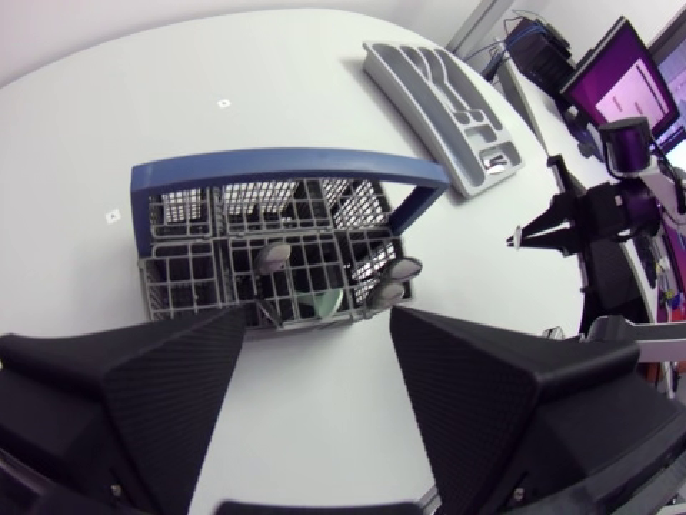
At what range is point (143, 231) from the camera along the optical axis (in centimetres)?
17.0

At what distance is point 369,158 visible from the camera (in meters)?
0.184

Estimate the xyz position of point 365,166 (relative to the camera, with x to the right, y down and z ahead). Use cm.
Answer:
(1.3, -5.2, 18.0)

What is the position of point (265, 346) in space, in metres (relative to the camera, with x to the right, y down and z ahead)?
(-0.082, 0.097, 0.332)

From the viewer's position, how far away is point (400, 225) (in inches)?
11.06

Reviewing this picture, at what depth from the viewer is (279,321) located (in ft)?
0.745

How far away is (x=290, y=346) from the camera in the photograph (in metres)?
0.343

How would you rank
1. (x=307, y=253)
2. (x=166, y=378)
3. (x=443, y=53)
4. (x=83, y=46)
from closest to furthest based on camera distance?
(x=166, y=378)
(x=307, y=253)
(x=83, y=46)
(x=443, y=53)

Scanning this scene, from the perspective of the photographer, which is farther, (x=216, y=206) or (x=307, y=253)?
(x=307, y=253)

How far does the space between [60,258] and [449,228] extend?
548 mm

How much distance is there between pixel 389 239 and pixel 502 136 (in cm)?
52.9

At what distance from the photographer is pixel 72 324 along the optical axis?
0.816 feet

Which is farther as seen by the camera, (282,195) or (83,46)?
(83,46)

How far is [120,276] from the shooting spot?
11.43 inches

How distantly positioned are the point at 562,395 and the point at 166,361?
7.9 centimetres

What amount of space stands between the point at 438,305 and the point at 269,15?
668 millimetres

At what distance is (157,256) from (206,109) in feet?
0.970

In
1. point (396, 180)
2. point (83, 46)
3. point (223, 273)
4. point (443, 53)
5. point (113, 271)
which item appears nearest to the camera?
point (396, 180)

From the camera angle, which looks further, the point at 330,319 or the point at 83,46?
the point at 83,46

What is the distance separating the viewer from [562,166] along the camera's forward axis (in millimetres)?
308

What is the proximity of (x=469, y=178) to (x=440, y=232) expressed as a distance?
160mm

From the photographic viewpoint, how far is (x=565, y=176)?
0.307 meters

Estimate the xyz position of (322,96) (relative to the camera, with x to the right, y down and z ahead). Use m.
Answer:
(-0.032, -0.272, 0.502)
